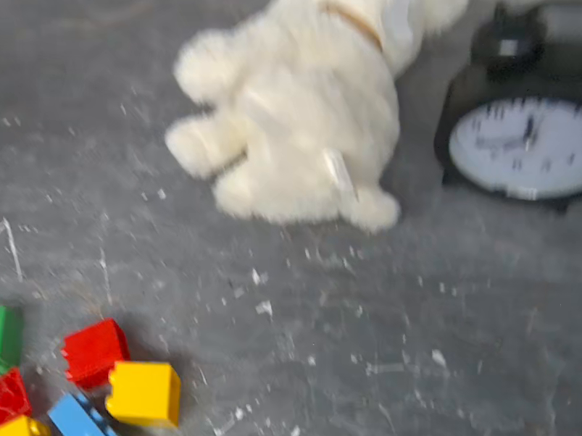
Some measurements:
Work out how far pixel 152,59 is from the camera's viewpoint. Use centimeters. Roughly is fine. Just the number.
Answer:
50
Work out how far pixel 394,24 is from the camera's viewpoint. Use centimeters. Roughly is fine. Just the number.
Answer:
38
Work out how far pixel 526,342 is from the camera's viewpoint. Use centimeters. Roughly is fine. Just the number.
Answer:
36
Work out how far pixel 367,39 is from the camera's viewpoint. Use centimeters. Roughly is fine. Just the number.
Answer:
37
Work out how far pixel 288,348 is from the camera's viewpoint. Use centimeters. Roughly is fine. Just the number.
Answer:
35
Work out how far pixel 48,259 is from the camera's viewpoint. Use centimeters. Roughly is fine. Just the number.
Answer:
38
